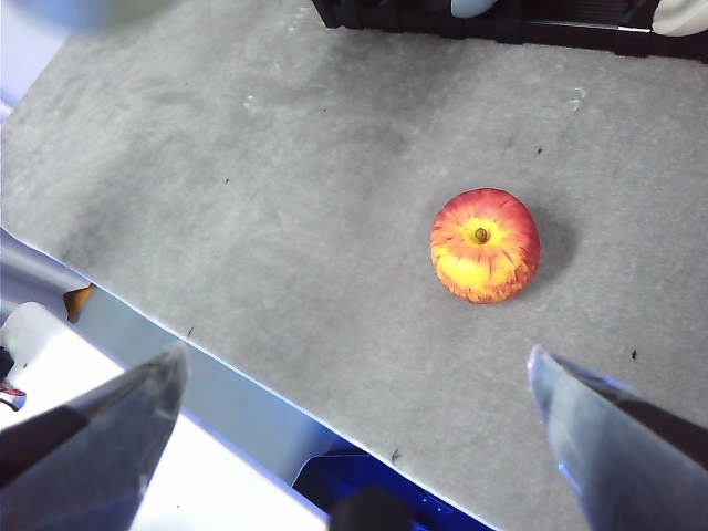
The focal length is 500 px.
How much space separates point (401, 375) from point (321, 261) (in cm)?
12.1

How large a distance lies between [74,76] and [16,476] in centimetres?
80.5

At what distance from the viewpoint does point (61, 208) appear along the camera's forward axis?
59.6 cm

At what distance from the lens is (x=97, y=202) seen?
1.881ft

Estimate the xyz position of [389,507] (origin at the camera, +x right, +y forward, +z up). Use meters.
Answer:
(0.005, 0.093, -0.045)

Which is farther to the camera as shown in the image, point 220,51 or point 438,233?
point 220,51

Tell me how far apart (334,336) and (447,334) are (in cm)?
8.9

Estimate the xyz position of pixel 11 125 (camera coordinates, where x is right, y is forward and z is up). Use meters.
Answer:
(-0.519, 0.737, 0.204)

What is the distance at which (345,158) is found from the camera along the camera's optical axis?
0.46 m

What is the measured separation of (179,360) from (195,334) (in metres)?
0.34

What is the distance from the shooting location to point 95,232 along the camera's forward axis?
55.1cm

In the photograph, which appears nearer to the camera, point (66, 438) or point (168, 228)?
point (66, 438)

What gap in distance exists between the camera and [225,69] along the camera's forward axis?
1.926ft

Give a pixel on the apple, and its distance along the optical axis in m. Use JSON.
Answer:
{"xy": [486, 245], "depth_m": 0.301}

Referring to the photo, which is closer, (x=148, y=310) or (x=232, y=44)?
(x=148, y=310)

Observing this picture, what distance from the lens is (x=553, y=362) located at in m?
0.12

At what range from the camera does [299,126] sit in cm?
49.8

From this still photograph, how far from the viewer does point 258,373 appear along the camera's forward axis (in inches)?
15.71
